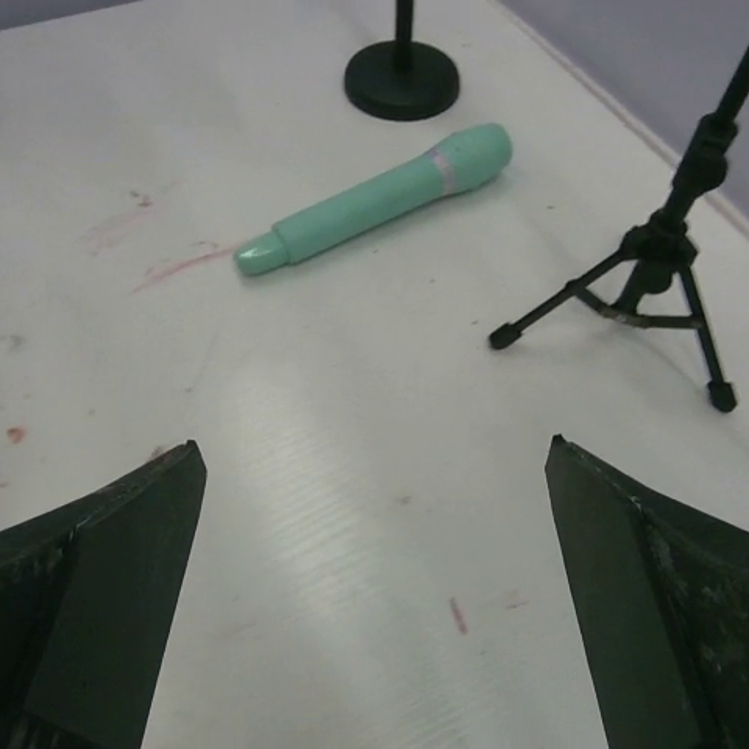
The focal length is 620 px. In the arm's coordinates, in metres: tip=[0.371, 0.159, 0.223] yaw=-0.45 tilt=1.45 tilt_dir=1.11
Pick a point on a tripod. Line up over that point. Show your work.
Tripod: at (660, 248)
Where the gripper would land: (370, 630)
Offset right in the picture ≈ 0.163 m
Offset up in the picture ≈ 0.187 m
Picture right, in the arm's axes = (cos(yaw), sin(yaw)) = (cos(-0.45), sin(-0.45)) = (0.900, -0.435)
Picture up, in the arm's axes = (-sin(yaw), cos(yaw)) = (0.435, 0.900)
Move = offset right · picture right + offset up · picture up = 0.163 · (0.900, -0.435) + 0.187 · (0.435, 0.900) = (0.228, 0.097) m
New position = tip + move = (0.371, 0.159) + (0.228, 0.097) = (0.599, 0.256) m
Distance to move = √(0.228² + 0.097²) = 0.248 m
Already lined up (within 0.02 m)? 0.248 ≥ 0.02, so no
